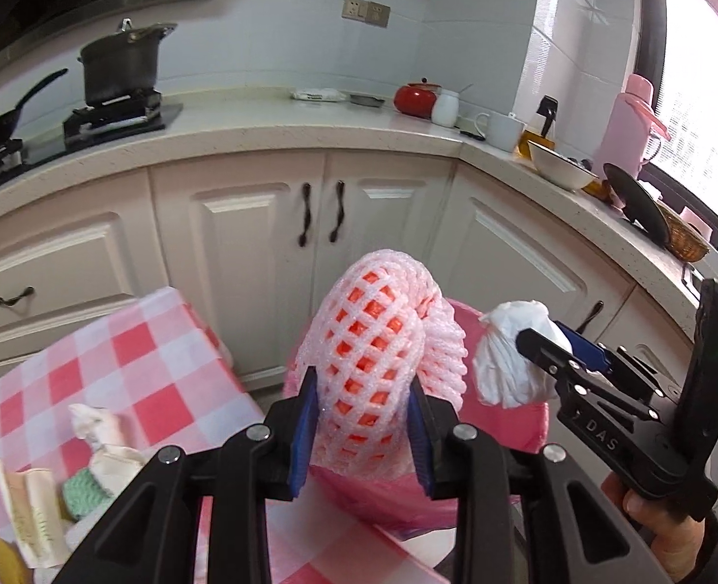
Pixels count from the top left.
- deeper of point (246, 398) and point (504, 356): point (246, 398)
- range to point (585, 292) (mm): 401
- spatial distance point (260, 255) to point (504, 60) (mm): 836
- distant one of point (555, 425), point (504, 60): point (504, 60)
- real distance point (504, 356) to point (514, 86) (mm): 802
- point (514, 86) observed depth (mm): 605
